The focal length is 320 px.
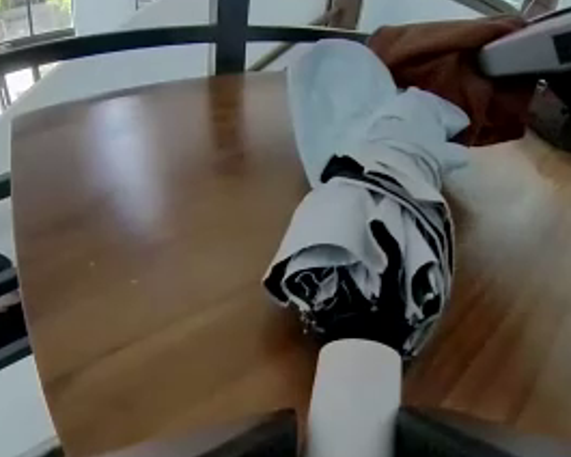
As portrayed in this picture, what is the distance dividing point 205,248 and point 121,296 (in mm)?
54

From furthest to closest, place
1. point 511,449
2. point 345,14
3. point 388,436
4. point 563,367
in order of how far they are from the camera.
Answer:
1. point 345,14
2. point 563,367
3. point 388,436
4. point 511,449

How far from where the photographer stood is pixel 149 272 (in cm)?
17.8

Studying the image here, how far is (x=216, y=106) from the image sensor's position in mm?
381

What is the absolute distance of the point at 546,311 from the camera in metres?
0.166

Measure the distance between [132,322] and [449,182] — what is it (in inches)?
11.24

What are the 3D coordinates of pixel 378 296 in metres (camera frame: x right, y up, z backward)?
(0.032, -0.024, -0.111)

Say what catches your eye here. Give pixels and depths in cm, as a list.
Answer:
- umbrella (369,231): 11.5 cm

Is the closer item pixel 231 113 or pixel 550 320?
pixel 550 320

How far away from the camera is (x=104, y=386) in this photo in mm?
126

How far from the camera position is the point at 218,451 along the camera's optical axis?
6.7 cm

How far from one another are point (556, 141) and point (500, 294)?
486 mm

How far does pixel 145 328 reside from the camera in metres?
0.150

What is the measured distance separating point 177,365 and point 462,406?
130 millimetres

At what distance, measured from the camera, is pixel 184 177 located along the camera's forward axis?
0.255m

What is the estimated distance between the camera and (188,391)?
0.128 metres

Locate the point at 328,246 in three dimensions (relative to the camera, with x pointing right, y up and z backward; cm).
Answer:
(1.5, -0.6, -11.4)

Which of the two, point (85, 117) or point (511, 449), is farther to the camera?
point (85, 117)
